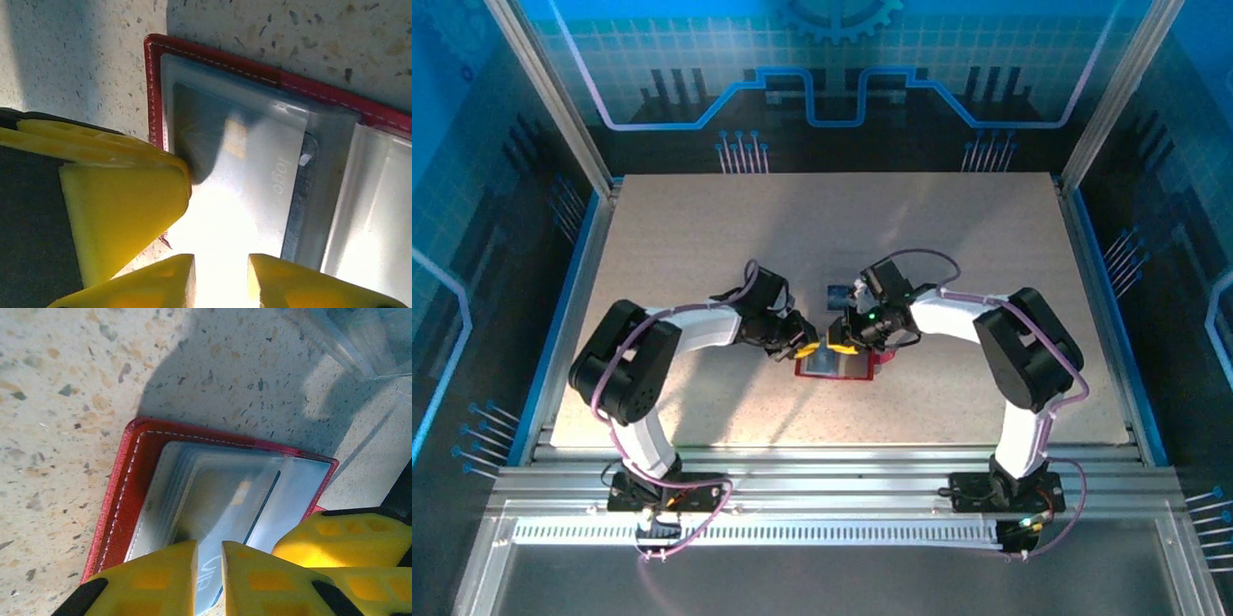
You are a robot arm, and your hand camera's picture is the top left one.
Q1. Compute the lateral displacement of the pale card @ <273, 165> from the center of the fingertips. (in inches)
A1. 0.6 to the right

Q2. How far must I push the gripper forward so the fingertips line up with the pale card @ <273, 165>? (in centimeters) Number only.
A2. 1.5

